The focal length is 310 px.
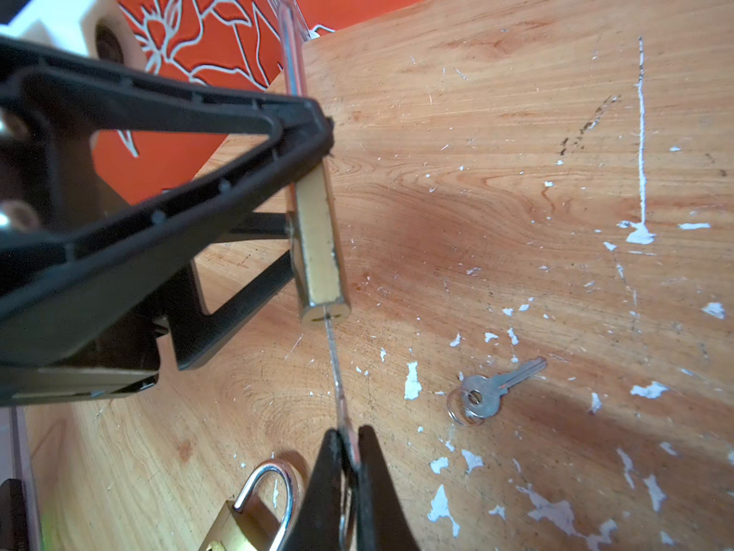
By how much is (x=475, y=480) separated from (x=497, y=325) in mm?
72

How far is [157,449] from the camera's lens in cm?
23.5

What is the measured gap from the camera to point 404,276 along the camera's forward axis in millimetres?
220

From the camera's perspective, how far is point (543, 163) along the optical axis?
8.64 inches

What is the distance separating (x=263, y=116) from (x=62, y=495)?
14.08 inches

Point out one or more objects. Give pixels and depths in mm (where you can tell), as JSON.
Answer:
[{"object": "held padlock", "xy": [318, 248], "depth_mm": 80}, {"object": "thin key", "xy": [336, 372]}, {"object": "loose silver key", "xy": [492, 388], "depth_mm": 162}]

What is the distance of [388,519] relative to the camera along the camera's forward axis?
0.204 ft

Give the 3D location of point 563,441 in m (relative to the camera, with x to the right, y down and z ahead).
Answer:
(0.085, 0.067, 0.142)

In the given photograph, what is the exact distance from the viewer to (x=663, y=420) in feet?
0.435

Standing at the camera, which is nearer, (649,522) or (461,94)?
(649,522)

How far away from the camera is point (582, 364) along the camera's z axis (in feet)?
0.500

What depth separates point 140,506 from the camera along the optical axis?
0.215m

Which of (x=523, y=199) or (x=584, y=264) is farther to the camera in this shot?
(x=523, y=199)

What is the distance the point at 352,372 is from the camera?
0.199 m

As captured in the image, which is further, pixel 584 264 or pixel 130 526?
pixel 130 526

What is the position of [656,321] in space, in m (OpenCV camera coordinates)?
(0.132, 0.019, 0.150)

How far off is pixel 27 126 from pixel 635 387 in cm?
21.7

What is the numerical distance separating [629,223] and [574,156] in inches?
2.34
